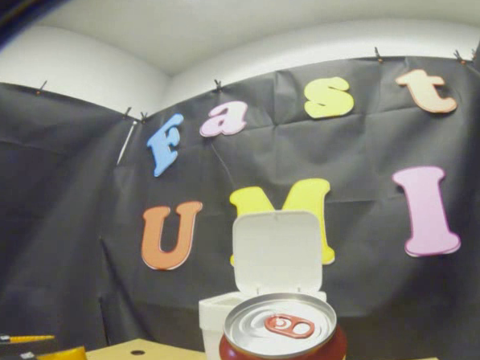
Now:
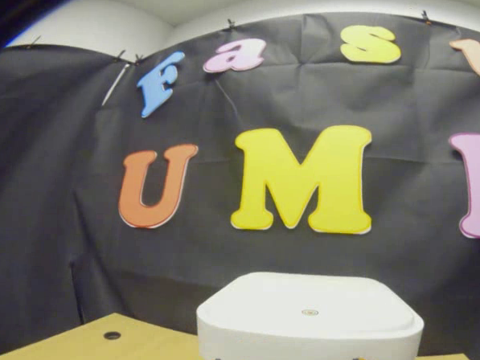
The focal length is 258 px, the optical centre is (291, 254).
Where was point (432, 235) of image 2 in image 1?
[383, 258]
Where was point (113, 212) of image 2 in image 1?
[137, 257]
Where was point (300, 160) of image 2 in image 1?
[277, 212]
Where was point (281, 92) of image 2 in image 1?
[260, 153]
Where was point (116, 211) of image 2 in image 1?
[139, 256]
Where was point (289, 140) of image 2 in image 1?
[268, 195]
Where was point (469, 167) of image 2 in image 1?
[410, 198]
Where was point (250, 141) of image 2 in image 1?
[240, 197]
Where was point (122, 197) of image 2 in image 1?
[144, 244]
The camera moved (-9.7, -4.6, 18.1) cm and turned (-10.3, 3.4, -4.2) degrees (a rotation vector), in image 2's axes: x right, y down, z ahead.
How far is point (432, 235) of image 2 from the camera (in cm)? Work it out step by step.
Match in image 1: (383, 258)
Lens distortion: too large to triangulate
Depth by eye ≈ 51.9 cm
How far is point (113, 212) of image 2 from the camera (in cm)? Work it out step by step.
Match in image 1: (137, 257)
Lens distortion: too large to triangulate
Depth by eye ≈ 73.0 cm
